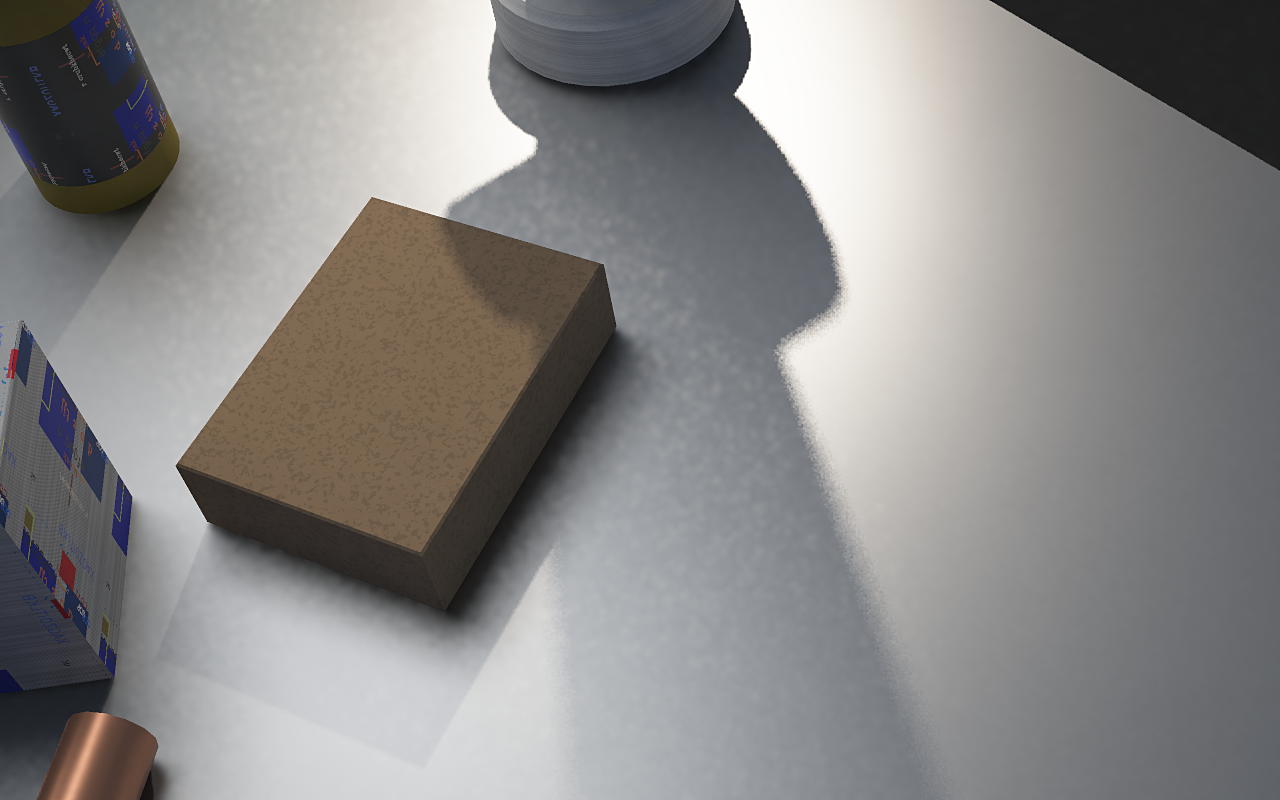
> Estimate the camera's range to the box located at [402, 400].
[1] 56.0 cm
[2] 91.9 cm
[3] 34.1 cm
1
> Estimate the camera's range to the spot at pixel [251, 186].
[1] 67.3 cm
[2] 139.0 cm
1
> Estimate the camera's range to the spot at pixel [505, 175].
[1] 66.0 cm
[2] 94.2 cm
1
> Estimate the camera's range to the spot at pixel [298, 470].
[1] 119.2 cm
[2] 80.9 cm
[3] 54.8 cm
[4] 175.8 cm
3
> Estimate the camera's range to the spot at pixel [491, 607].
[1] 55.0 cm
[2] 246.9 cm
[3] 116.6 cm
1
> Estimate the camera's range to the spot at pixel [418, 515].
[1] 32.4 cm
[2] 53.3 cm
2
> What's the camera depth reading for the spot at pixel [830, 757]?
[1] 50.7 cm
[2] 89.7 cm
1
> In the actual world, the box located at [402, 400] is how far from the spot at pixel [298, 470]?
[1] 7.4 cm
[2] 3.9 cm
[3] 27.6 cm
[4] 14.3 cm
2
